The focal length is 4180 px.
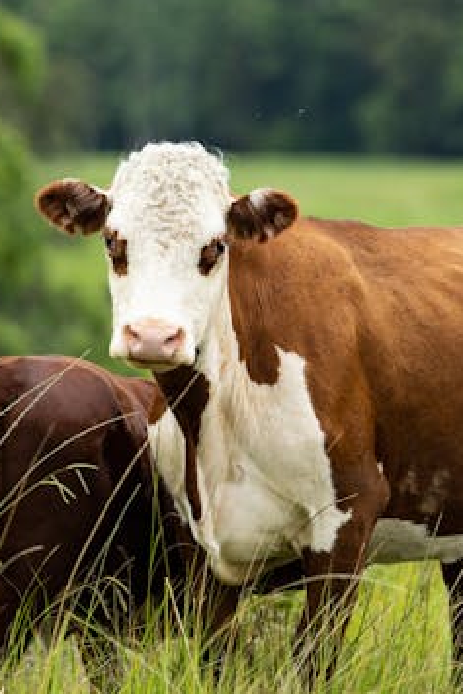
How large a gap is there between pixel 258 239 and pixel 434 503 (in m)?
1.63

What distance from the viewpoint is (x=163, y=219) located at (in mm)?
11868

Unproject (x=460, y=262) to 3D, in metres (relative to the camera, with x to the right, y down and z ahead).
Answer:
(0.78, -0.29, 14.33)

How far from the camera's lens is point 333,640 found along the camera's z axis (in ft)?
41.4

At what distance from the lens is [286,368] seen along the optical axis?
12.5 metres

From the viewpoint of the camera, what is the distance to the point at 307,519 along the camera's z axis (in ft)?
41.6

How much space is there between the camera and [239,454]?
12.6 metres

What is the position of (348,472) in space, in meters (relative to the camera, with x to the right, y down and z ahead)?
(0.35, 0.38, 12.63)

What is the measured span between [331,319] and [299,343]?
196 mm

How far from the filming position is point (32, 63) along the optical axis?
2107 inches

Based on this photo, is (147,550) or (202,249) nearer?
(202,249)

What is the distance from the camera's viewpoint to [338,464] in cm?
1259

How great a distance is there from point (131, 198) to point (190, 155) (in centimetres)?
29

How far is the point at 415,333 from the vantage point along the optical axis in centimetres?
1337

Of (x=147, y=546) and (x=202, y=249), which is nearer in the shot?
(x=202, y=249)

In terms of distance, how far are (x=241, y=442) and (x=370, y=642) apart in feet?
4.93

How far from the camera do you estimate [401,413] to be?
13170mm

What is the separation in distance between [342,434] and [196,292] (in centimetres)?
94

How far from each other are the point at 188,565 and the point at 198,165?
65.5 inches

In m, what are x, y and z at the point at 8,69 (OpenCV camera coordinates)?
(-2.91, -3.63, 54.60)
